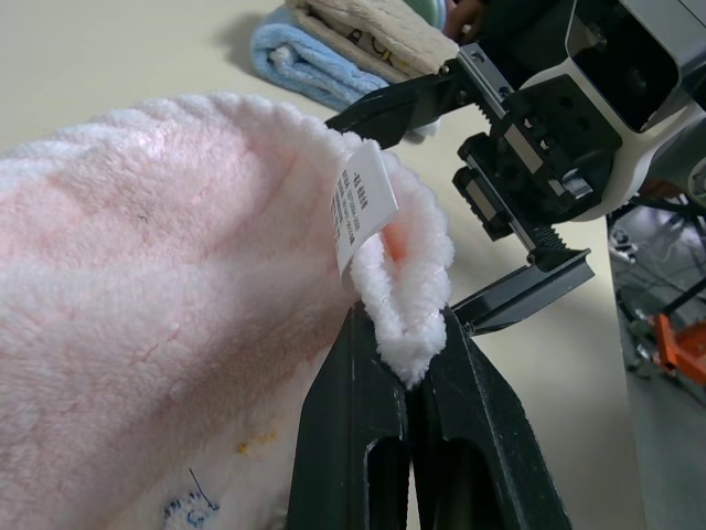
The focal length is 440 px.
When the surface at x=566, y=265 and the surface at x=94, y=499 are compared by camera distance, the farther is the surface at x=566, y=265.
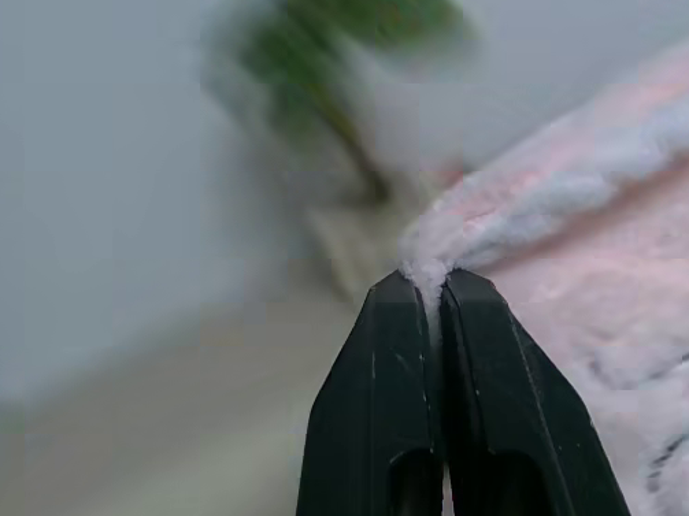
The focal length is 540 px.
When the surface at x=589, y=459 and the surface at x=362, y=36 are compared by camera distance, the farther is the surface at x=362, y=36.
